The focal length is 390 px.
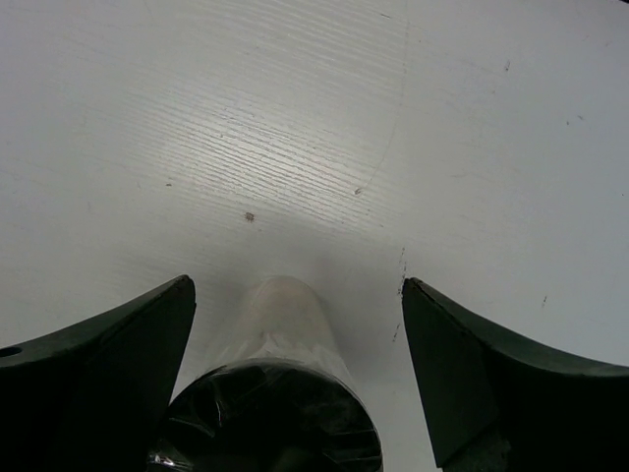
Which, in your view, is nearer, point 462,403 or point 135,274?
point 462,403

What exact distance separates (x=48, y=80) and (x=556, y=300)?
1.218 ft

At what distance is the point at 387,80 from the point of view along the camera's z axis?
0.252 metres

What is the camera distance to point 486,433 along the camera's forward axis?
0.257ft

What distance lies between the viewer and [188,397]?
9.9 centimetres

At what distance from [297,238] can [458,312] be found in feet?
0.531

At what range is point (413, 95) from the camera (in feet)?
0.835

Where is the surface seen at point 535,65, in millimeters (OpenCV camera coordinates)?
(150, -120, 259)

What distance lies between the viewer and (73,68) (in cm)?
23.7

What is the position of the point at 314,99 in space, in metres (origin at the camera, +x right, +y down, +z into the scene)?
(-0.001, -0.092, 0.250)

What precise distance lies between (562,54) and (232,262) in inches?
10.41

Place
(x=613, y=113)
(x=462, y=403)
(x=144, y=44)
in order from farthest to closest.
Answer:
1. (x=613, y=113)
2. (x=144, y=44)
3. (x=462, y=403)

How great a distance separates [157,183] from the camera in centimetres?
24.7

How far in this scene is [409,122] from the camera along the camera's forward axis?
0.256 meters

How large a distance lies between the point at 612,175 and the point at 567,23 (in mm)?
109

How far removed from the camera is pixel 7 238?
0.243 meters

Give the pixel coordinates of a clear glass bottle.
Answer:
[280,393]

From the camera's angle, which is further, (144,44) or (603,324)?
(603,324)
